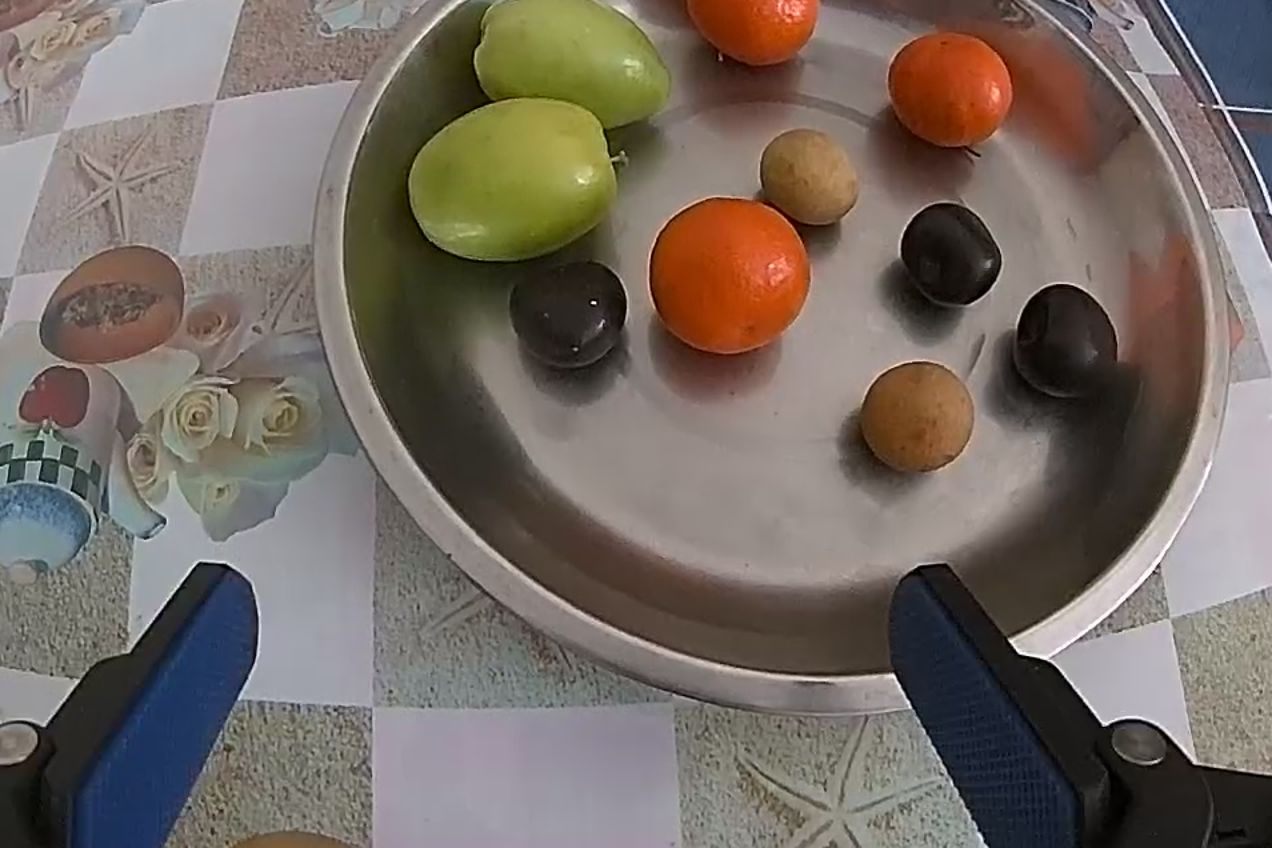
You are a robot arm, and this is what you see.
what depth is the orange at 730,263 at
0.172 m
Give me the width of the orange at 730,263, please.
0.036 m
